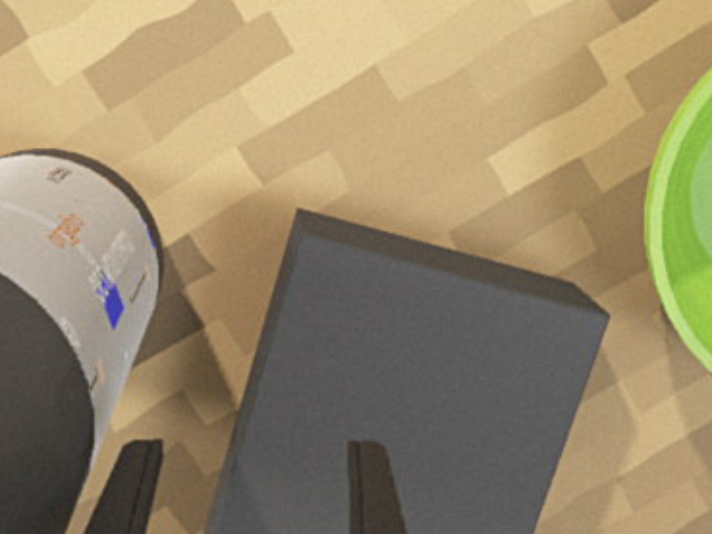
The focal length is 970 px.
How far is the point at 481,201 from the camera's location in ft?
0.926

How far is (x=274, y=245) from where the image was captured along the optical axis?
0.919ft

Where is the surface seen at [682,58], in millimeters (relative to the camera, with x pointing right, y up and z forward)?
(93, 60, 277)

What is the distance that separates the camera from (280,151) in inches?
10.76

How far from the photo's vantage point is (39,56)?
26.1 cm

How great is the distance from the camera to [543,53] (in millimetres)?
273

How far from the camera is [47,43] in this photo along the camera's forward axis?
26.0 cm

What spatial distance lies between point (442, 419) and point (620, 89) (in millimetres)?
106

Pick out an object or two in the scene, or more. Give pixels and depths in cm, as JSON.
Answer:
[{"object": "box", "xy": [446, 419], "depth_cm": 26.1}]

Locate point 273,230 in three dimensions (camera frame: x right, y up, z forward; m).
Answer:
(-0.024, 0.011, 0.279)

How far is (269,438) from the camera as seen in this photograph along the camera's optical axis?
10.17 inches

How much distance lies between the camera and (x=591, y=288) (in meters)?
0.292
